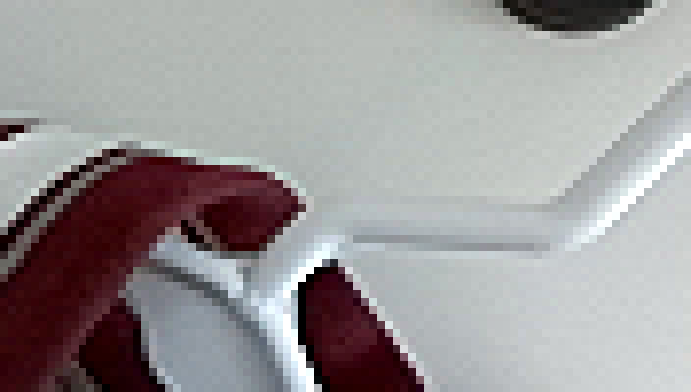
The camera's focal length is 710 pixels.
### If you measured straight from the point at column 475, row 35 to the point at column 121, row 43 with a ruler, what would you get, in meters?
0.112

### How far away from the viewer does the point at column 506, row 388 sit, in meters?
0.221

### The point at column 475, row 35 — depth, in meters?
0.233

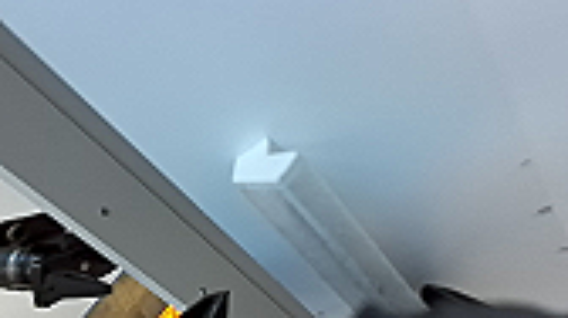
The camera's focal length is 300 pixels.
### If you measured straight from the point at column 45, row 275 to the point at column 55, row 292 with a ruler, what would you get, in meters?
0.021

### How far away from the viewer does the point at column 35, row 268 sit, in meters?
0.312

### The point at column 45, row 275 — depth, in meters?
0.310

